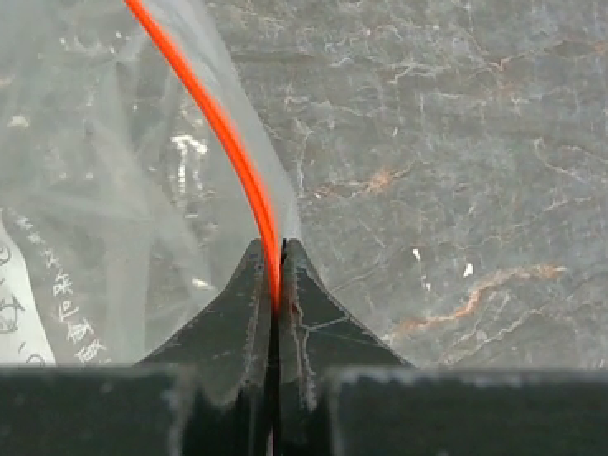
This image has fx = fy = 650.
Judging by eye, the spot at (x=222, y=45) is 389 mm from the camera.
The distance from the camera to the spot at (x=413, y=22) exceeds that to the spot at (x=71, y=314) by 130 mm.
Of the spot at (x=403, y=88) and the spot at (x=66, y=38), the shallower in depth is the spot at (x=66, y=38).
Between the spot at (x=139, y=70) and the spot at (x=298, y=57), the lens is nearest to the spot at (x=139, y=70).
The distance separating the spot at (x=413, y=22) and the spot at (x=298, y=57) is roughly 104 mm.
